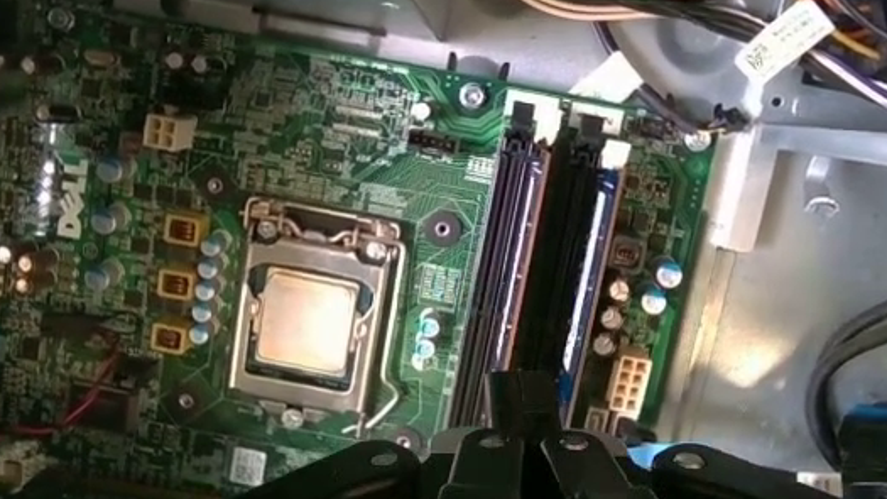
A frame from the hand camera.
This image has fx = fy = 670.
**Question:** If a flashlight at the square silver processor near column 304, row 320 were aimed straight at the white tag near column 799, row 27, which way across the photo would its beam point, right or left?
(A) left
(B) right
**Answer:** B

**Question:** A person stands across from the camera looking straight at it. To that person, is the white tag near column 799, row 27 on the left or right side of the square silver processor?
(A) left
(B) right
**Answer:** A

